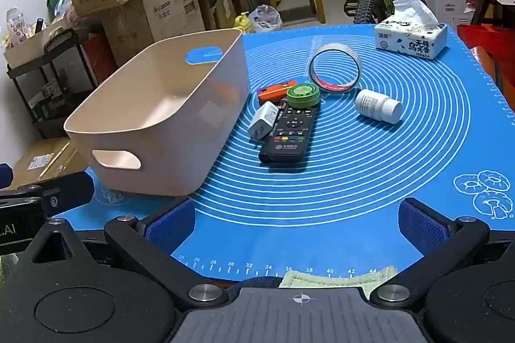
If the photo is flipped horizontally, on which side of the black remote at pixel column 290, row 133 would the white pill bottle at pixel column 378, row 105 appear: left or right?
Left

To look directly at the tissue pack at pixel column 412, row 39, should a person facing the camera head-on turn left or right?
Left

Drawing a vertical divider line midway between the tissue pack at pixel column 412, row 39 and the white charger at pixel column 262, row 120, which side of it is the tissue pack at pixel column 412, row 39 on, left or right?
Right

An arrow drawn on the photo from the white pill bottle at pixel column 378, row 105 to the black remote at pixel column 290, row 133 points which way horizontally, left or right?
Left

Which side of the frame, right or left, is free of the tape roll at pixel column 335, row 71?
Left

